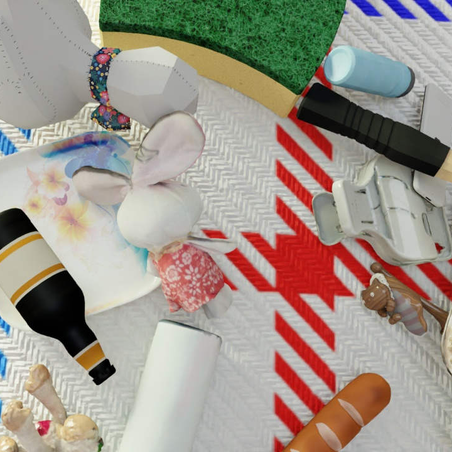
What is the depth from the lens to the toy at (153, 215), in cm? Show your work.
Opposite edges: (135, 154), (229, 306)
Physical span across the view ≈ 16.9 cm
Span in pixels = sqrt((229 - 135)^2 + (306 - 154)^2) = 179 px
Focal length ≈ 580 px
Distance from the camera = focal length * physical span / span in pixels = 580 * 16.9 / 179 = 54.8 cm
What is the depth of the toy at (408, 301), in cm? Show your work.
Opposite edges: (369, 280), (442, 332)
Physical span across the view ≈ 9.2 cm
Span in pixels = sqrt((442 - 369)^2 + (332 - 280)^2) = 90 px
Distance from the camera = focal length * physical span / span in pixels = 580 * 9.2 / 90 = 59.3 cm
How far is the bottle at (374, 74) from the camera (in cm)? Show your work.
Opposite edges: (323, 61), (414, 83)
Physical span across the view ≈ 10.0 cm
Span in pixels = sqrt((414 - 323)^2 + (83 - 61)^2) = 94 px
Distance from the camera = focal length * physical span / span in pixels = 580 * 10.0 / 94 = 61.7 cm
